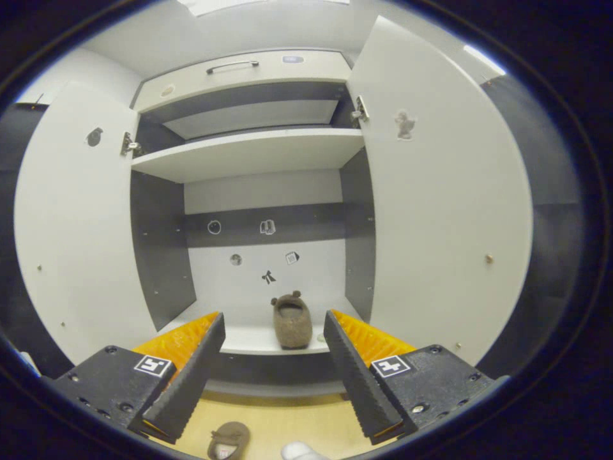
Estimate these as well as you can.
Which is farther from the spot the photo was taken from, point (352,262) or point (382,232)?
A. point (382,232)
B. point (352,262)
B
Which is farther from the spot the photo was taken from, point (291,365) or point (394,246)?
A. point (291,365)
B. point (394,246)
A
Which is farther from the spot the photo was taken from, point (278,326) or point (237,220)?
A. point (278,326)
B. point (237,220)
B
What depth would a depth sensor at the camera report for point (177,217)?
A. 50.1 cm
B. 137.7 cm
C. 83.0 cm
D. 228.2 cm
A
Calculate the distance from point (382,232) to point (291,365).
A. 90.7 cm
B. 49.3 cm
B
